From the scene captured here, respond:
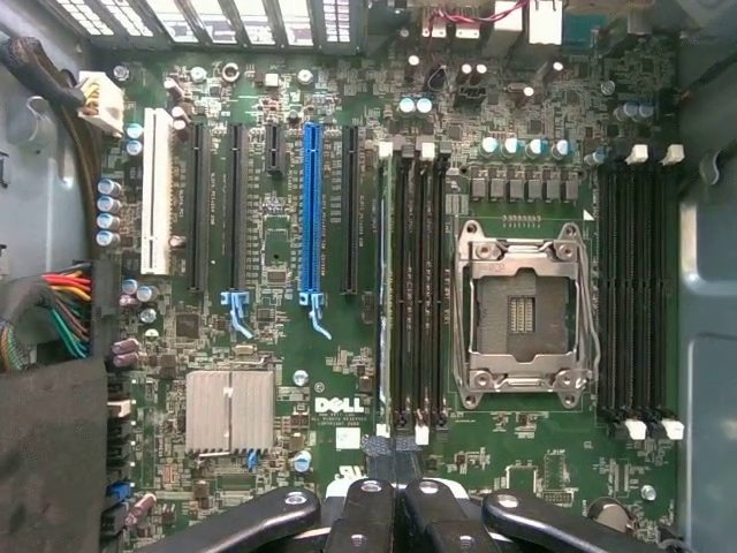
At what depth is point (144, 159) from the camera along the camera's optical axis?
0.765ft

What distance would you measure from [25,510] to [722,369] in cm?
31.9

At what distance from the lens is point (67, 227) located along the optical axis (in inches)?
9.09

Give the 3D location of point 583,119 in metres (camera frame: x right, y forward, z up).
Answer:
(0.124, 0.258, 0.093)

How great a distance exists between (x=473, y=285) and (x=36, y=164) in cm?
22.5

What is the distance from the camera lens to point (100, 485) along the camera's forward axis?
0.217 meters

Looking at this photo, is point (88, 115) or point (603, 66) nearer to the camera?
point (88, 115)

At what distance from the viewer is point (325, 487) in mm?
249

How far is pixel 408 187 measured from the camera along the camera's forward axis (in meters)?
0.250

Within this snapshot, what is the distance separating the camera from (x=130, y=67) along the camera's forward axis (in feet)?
0.817

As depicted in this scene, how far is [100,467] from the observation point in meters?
0.216

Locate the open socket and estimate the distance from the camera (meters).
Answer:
(524, 311), 0.253 meters

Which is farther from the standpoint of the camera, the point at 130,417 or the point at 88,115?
the point at 130,417

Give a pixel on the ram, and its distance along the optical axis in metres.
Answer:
(385, 288), 0.246 metres

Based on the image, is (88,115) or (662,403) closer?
(88,115)

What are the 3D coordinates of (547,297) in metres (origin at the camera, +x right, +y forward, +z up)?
(0.101, 0.253, -0.009)

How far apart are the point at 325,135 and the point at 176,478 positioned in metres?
0.206

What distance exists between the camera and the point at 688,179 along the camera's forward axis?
0.255 meters

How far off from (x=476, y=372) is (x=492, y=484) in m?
0.065
